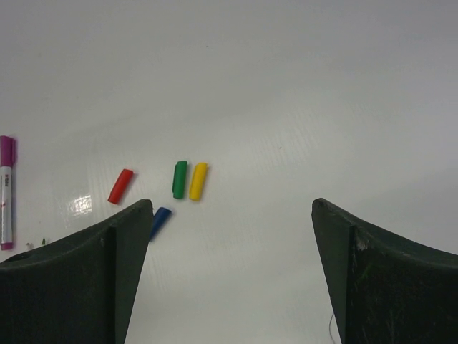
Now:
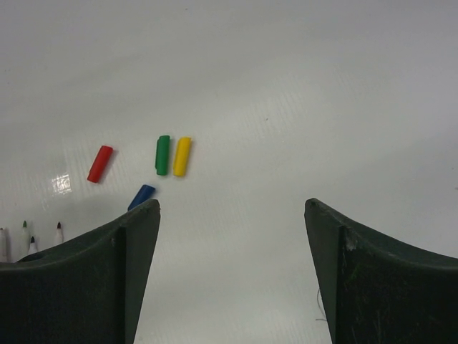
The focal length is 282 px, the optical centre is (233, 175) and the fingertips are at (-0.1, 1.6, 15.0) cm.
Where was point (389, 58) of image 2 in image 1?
[401, 92]
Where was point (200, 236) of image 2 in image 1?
[212, 257]
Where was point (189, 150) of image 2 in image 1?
[205, 175]
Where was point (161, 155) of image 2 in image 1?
[178, 180]
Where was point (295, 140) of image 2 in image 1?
[308, 168]
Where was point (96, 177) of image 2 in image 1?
[116, 198]
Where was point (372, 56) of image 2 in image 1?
[384, 90]
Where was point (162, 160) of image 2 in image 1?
[179, 184]
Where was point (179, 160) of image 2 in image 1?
[196, 184]
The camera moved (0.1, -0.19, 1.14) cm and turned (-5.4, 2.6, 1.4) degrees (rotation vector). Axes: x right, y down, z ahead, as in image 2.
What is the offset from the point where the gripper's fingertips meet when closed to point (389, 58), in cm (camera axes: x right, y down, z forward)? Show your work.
Match in image 1: (401, 92)
Lens distortion: small
With the camera's turn undone = (401, 92) rotated by (5.4, -2.6, -1.4) degrees = (387, 61)
Disparity in y = 61 - 58 = 3 px, too small to triangulate
Depth: about 29.8 cm
Right of the camera: about 16.7 cm
Down from the camera: about -12.6 cm
From the fingertips = (right, down, depth) - fingertips = (16.7, -12.6, 29.8) - (-0.1, 1.6, 15.0) = (16.8, -14.2, 14.8) cm
Is that point where the fingertips would close? no
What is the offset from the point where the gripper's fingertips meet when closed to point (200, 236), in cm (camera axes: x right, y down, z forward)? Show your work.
Match in image 1: (212, 257)
Lens distortion: small
With the camera's turn undone = (212, 257) rotated by (5.4, -2.6, -1.4) degrees = (201, 230)
Disparity in y = 230 - 236 = -6 px, too small to triangulate
Depth: about 28.7 cm
Right of the camera = (x - centre x) * depth / focal length = (200 - 233) * 28.7 / 282 = -3.4 cm
Down from the camera = (y - centre y) * depth / focal length = (236 - 175) * 28.7 / 282 = 6.2 cm
From the fingertips = (right, down, depth) - fingertips = (-3.4, 6.2, 28.7) - (-0.1, 1.6, 15.0) = (-3.3, 4.6, 13.7) cm
Is that point where the fingertips would close? no
